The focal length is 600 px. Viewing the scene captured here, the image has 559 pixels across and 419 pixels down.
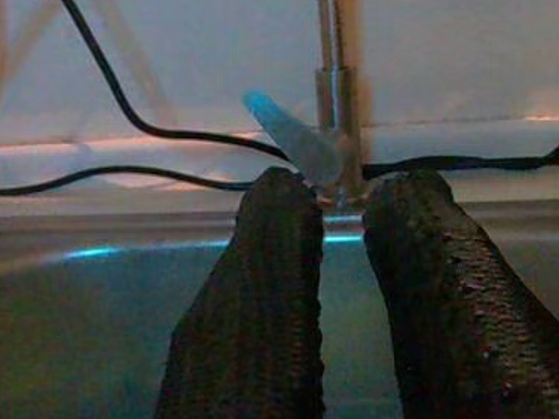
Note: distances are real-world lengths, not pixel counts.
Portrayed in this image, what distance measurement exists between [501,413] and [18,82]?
0.466 meters

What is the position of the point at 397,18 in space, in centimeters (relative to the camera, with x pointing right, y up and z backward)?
(8.0, 13.0, -39.1)

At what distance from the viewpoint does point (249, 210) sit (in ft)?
0.310

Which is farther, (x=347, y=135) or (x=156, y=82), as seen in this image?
(x=156, y=82)

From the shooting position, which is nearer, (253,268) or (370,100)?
(253,268)

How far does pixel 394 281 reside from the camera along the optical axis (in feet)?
0.255

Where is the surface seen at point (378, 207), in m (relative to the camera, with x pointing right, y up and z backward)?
(0.015, 0.000, -0.093)

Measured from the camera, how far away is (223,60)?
42.1 cm

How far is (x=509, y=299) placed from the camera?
6.6cm

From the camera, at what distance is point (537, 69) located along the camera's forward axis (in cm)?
38.9

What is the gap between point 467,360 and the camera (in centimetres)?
6.3

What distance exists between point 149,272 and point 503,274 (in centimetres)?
31.5

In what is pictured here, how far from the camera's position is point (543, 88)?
1.289 ft

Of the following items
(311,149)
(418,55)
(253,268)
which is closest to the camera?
(253,268)

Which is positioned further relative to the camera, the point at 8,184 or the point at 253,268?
the point at 8,184

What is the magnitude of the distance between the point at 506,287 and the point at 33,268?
34.4 centimetres

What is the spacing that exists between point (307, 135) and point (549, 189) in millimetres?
156

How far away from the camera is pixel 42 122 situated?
462mm

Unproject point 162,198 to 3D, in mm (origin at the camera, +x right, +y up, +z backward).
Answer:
(-82, 8, -419)

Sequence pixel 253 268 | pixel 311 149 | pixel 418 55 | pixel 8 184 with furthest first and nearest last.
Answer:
pixel 8 184 → pixel 418 55 → pixel 311 149 → pixel 253 268

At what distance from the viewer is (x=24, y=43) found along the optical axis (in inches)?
17.16

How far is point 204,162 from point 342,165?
0.412 feet

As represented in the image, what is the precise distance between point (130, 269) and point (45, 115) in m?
0.170
